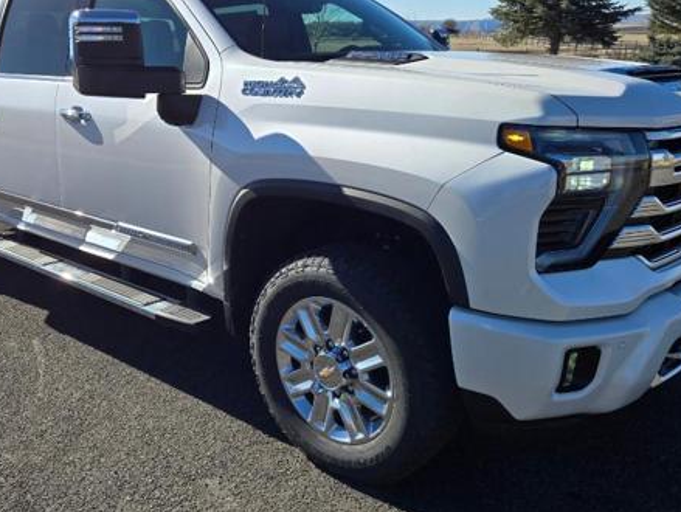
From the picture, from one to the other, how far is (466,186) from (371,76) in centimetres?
56

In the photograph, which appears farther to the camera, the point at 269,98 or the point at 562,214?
the point at 269,98

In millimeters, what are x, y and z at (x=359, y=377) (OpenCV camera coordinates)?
(64, 432, 2645)

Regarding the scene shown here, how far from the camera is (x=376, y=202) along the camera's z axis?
94.0 inches

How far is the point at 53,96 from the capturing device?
3.63 metres

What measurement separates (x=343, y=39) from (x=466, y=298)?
1.79 m

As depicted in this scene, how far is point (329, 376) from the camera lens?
2730 millimetres

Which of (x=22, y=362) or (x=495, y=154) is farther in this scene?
(x=22, y=362)

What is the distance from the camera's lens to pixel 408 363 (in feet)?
7.97

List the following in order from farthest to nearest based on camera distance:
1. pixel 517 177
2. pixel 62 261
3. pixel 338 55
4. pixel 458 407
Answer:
pixel 62 261 → pixel 338 55 → pixel 458 407 → pixel 517 177

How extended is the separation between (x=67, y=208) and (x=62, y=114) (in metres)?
0.49

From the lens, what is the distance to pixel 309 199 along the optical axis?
2.62m

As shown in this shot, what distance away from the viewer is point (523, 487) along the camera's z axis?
279 centimetres

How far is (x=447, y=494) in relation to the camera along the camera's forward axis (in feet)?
9.01

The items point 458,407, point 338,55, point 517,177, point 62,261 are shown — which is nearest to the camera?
point 517,177

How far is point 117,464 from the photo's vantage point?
287cm

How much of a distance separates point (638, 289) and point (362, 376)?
954 millimetres

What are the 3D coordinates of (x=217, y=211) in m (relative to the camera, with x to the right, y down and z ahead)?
(-0.49, -0.18, 2.92)

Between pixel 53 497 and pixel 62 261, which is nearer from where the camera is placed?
pixel 53 497

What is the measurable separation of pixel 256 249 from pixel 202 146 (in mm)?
468

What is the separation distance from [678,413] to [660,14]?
120ft

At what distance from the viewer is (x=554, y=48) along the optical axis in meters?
32.2

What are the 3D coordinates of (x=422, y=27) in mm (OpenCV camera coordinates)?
(550, -1535, 4880)
